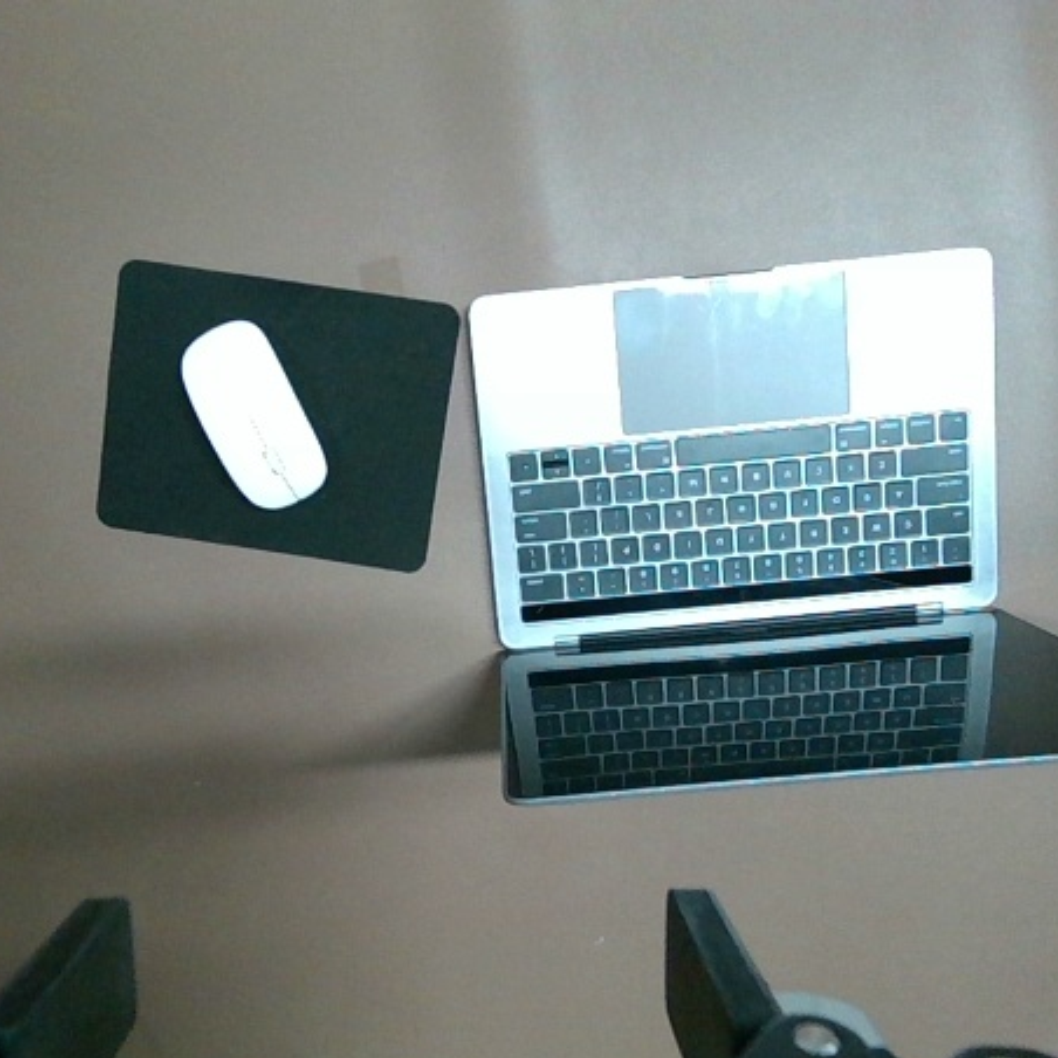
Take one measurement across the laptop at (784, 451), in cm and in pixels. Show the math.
Real span ≈ 30.1 cm
Edge pixels: (485, 480), (993, 432)
Apparent span = sqrt((993 - 485)^2 + (480 - 432)^2) = 510 px
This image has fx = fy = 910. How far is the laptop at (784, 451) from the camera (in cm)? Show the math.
Distance from the camera = focal length * real span / apparent span = 910 * 30.1 / 510 = 53.7 cm
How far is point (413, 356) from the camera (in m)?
0.539
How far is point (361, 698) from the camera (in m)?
0.570
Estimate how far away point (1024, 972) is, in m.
0.580
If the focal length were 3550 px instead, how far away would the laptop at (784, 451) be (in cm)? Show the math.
Distance from the camera = focal length * real span / apparent span = 3550 * 30.1 / 510 = 209.5 cm
